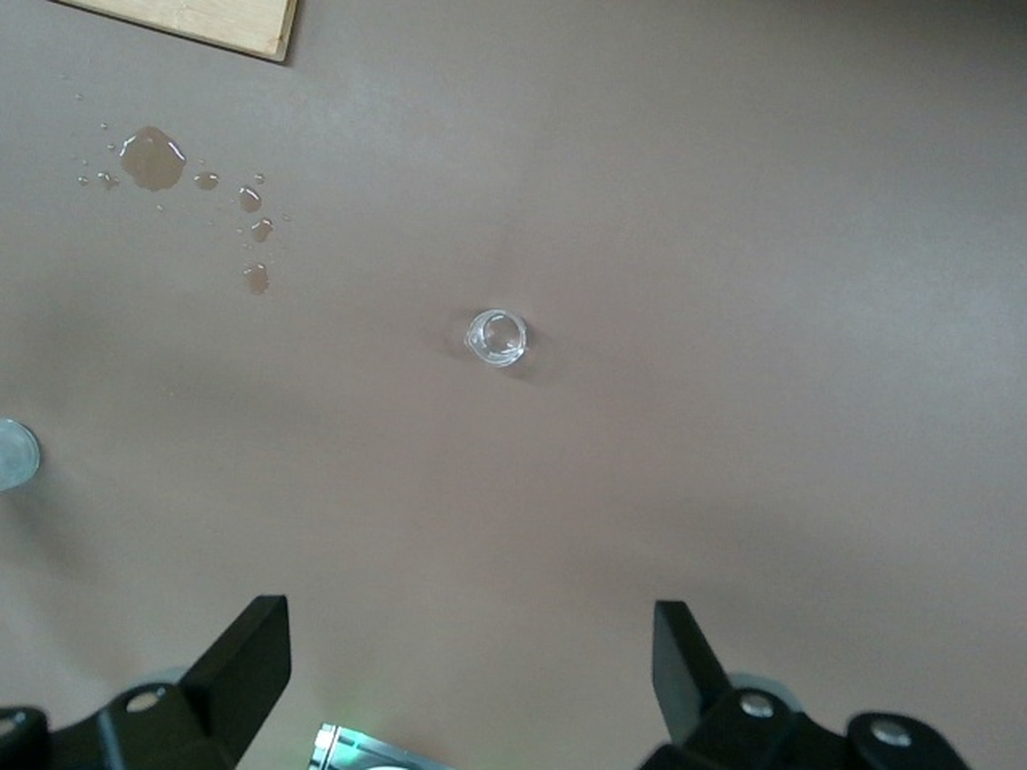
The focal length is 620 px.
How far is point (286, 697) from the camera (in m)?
0.666
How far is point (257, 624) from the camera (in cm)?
13.2
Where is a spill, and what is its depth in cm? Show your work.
Location: (151, 156)
Endpoints: (132, 136), (173, 183)
Apparent span = sqrt((173 - 132)^2 + (183 - 136)^2) = 62 px
Physical span: about 5.8 cm
Depth = focal length * physical span / apparent span = 620 * 5.8 / 62 = 58.0 cm
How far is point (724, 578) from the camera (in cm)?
60.1
